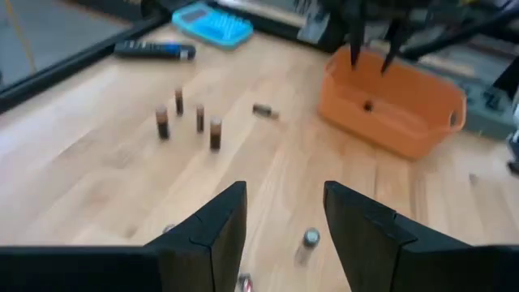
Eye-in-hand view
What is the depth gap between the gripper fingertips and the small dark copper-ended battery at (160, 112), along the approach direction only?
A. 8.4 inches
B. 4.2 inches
A
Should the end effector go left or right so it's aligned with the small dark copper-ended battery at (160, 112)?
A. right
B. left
B
